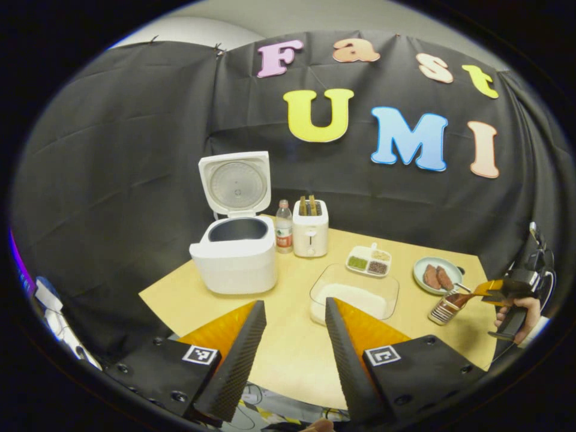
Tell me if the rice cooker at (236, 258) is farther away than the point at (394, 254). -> No
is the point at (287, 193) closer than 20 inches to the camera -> No
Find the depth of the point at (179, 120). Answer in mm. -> 858 millimetres
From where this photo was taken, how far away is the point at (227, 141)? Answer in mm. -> 1115 millimetres
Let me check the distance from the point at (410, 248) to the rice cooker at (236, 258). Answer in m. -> 0.764 metres
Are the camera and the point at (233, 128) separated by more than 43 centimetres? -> Yes
